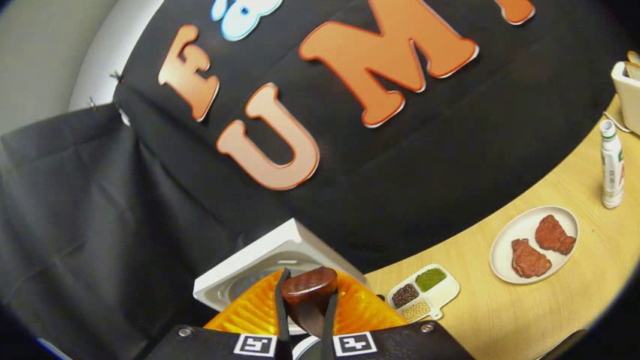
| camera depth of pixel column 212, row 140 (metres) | 0.759 |
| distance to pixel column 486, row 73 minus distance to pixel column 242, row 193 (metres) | -0.429 |
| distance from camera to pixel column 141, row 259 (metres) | 0.555 |
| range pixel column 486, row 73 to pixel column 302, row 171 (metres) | 0.609 |
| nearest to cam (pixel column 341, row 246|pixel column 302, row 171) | pixel column 302, row 171 |
